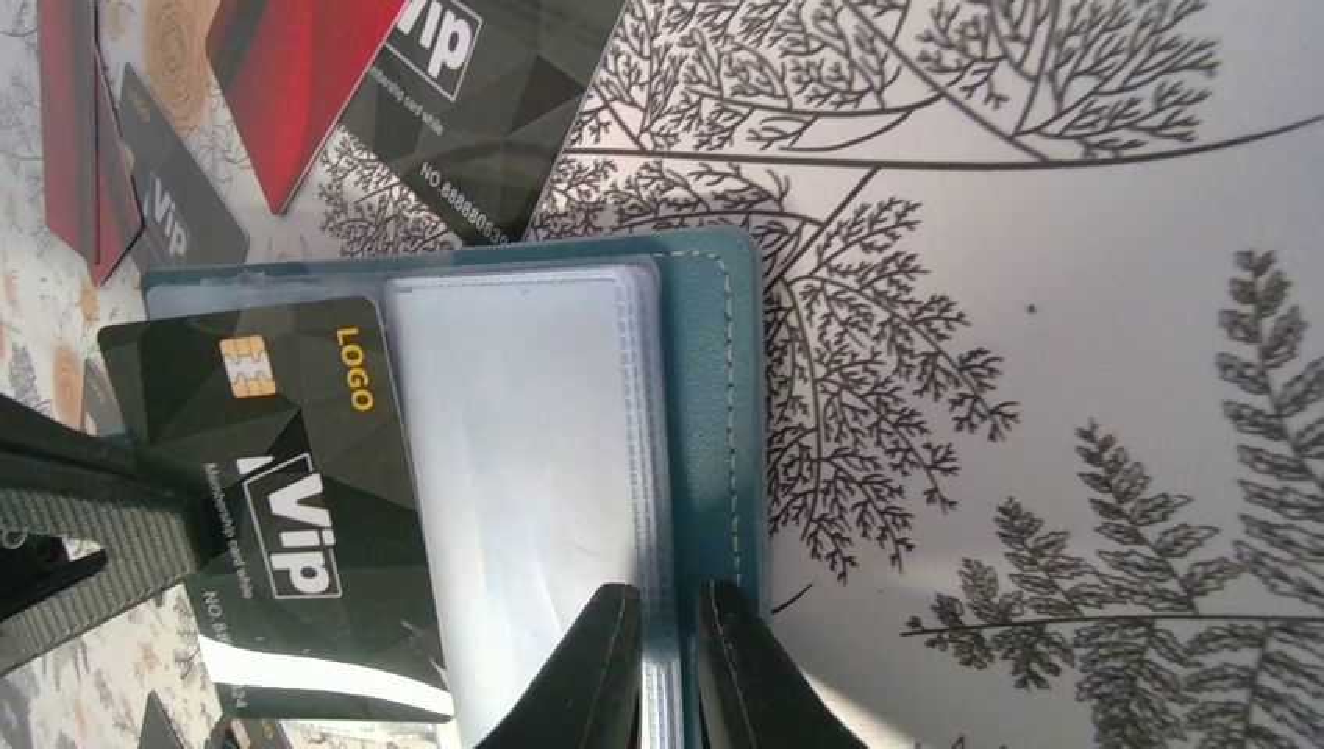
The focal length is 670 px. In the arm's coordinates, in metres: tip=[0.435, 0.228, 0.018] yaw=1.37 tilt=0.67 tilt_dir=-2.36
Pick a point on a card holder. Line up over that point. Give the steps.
Card holder: pixel (526, 347)
Where the gripper would land: (678, 618)
Error right in the picture ≈ -0.022 m
Error up in the picture ≈ 0.038 m
Picture right, in the arm's axes = (cos(yaw), sin(yaw)) = (cos(1.37), sin(1.37)) = (0.199, 0.980)
Picture up, in the arm's axes = (-sin(yaw), cos(yaw)) = (-0.980, 0.199)
Move = error right * picture right + error up * picture up = -0.022 * (0.199, 0.980) + 0.038 * (-0.980, 0.199) = (-0.042, -0.014) m
New position = tip + move = (0.435, 0.228) + (-0.042, -0.014) = (0.393, 0.214) m
Length of the move = sqrt((-0.042)^2 + (-0.014)^2) = 0.044 m
Lined up before the move (within 0.02 m)? 0.044 >= 0.02, so no
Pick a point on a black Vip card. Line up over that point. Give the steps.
Black Vip card: pixel (461, 110)
Where the gripper would land: (678, 618)
Error right in the picture ≈ -0.048 m
Error up in the picture ≈ 0.080 m
Picture right, in the arm's axes = (cos(yaw), sin(yaw)) = (cos(1.37), sin(1.37)) = (0.199, 0.980)
Picture up, in the arm's axes = (-sin(yaw), cos(yaw)) = (-0.980, 0.199)
Move = error right * picture right + error up * picture up = -0.048 * (0.199, 0.980) + 0.080 * (-0.980, 0.199) = (-0.088, -0.031) m
New position = tip + move = (0.435, 0.228) + (-0.088, -0.031) = (0.347, 0.197) m
Length of the move = sqrt((-0.088)^2 + (-0.031)^2) = 0.093 m
Lined up before the move (within 0.02 m)? 0.093 >= 0.02, so no
